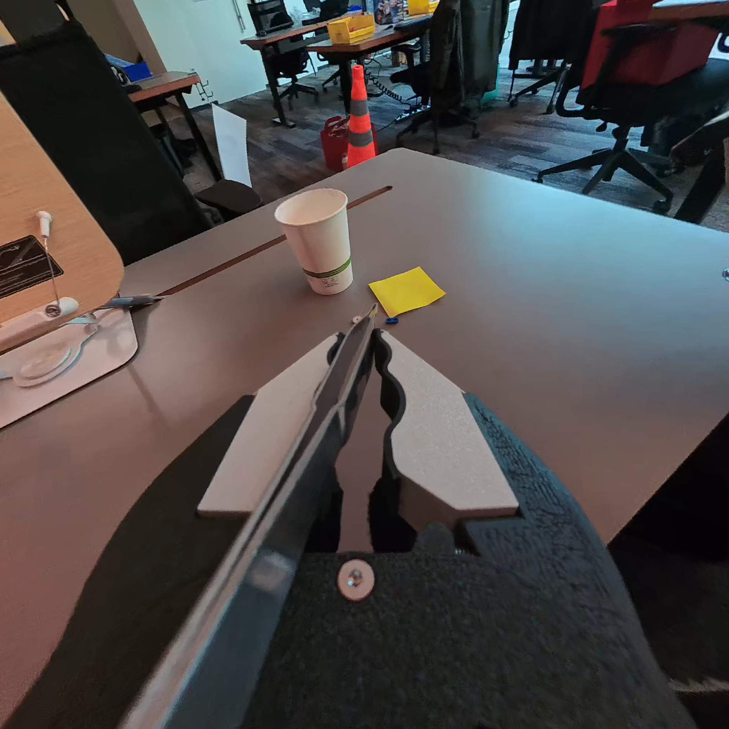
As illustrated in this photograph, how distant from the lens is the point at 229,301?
467mm

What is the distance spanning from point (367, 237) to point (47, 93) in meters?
0.778

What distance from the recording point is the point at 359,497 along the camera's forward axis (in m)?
0.260

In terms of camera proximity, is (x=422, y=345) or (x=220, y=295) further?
(x=220, y=295)

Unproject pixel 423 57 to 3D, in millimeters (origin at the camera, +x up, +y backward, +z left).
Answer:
(2600, -2622, -499)

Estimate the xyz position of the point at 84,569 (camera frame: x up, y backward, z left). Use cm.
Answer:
(-16.9, -25.9, 23.2)

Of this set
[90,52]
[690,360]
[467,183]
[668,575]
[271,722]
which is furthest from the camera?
[90,52]

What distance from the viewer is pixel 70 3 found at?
4560 mm

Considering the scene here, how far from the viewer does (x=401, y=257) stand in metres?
0.467

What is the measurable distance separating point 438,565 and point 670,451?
30.0cm

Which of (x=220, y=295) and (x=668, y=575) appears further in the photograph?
(x=220, y=295)

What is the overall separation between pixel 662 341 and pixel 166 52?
731.6 cm

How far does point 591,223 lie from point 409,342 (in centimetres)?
33.4

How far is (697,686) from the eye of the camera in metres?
0.184

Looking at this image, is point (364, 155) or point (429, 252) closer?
point (429, 252)

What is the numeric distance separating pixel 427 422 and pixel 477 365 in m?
0.260

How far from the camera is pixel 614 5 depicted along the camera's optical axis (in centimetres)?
120.3

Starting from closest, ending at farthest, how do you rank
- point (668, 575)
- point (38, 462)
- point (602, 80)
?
point (668, 575) → point (38, 462) → point (602, 80)

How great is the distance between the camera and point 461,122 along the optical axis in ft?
9.126

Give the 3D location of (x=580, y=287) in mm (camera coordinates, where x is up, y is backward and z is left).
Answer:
(91, -369, -254)

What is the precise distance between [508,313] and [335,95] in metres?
5.497

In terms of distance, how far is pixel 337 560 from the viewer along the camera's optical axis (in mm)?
53

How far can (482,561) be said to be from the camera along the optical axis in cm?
5.3
